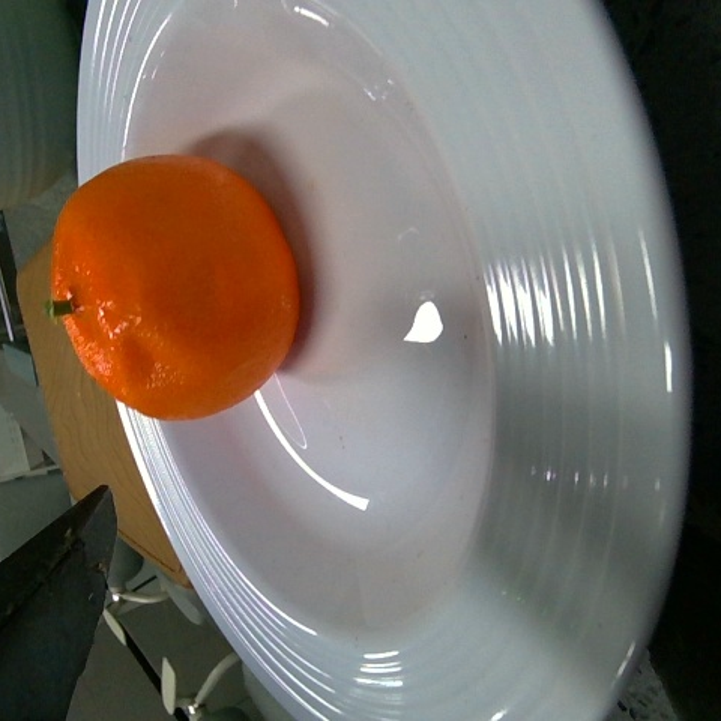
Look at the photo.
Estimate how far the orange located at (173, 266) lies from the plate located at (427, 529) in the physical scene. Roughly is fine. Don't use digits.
eight centimetres
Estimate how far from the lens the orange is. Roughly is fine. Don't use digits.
fourteen centimetres
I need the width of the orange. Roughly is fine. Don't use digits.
six centimetres
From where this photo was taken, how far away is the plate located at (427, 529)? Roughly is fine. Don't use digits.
thirteen centimetres
